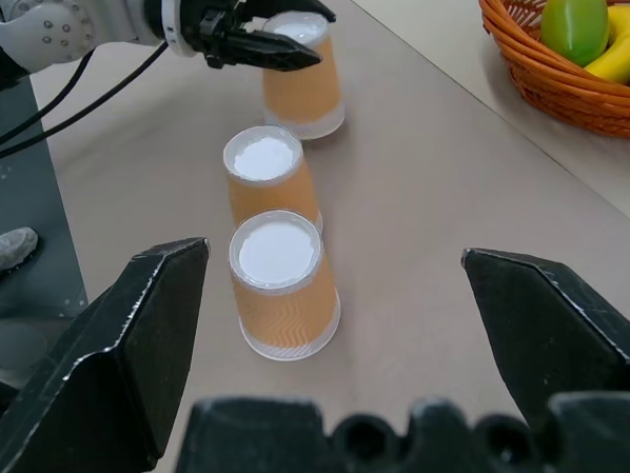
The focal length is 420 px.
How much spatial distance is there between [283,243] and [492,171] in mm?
222

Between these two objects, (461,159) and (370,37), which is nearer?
(461,159)

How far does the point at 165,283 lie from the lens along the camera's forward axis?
0.238 feet

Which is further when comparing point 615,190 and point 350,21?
point 350,21

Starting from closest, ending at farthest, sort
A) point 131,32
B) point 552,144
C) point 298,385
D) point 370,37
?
point 298,385 < point 131,32 < point 552,144 < point 370,37

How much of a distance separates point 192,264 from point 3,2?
1.042 ft

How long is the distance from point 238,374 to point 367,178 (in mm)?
192

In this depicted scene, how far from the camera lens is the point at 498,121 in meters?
0.392

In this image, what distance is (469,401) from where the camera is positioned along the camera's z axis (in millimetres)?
256

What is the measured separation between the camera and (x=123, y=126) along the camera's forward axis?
0.404 meters

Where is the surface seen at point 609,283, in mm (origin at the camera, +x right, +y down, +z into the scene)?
(209, 34, 296)

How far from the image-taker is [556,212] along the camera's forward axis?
0.332 metres

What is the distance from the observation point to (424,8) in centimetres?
50.6

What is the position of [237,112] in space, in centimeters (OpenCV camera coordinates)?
(-7.8, -12.5, 41.2)

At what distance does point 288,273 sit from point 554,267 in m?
0.155

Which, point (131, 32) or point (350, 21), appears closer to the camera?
point (131, 32)

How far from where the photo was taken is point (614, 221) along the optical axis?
1.065 ft

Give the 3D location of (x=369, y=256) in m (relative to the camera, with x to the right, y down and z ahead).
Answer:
(0.041, 0.015, 0.317)

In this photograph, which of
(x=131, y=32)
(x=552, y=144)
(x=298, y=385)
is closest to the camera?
(x=298, y=385)

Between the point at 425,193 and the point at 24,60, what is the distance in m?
0.327

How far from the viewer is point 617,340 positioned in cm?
6.1

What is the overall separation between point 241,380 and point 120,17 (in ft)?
0.928

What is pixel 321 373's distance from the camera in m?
0.269
